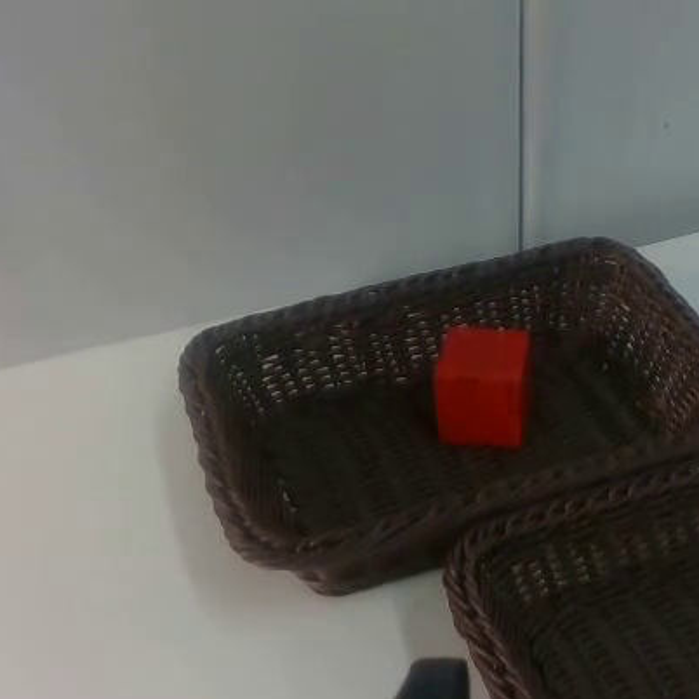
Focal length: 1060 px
| the red cube - width | 0.05 m |
| estimated depth of the red cube | 0.58 m |
